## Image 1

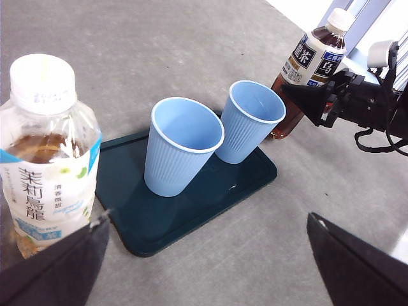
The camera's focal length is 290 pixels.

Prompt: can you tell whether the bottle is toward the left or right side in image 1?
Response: right

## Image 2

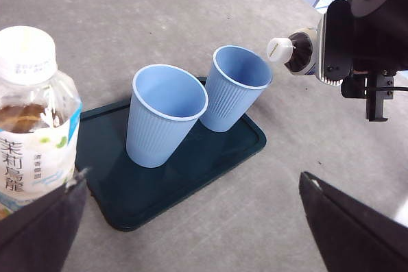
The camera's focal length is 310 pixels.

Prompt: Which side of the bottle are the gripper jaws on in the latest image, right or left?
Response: right

